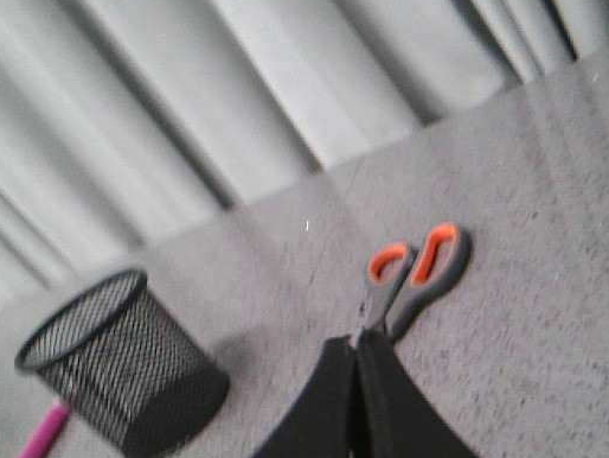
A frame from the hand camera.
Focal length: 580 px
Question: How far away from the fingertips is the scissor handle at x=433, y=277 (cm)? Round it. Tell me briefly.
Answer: Estimated at 26 cm.

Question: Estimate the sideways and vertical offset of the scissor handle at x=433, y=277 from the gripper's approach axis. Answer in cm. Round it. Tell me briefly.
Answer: Shift 5 cm to the right and 9 cm down.

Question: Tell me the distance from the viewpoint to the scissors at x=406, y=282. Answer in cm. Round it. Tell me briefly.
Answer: Roughly 36 cm from the viewpoint.

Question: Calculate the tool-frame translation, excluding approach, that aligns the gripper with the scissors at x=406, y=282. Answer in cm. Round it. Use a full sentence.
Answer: It's 3 cm to the right and 9 cm down in the gripper's frame.

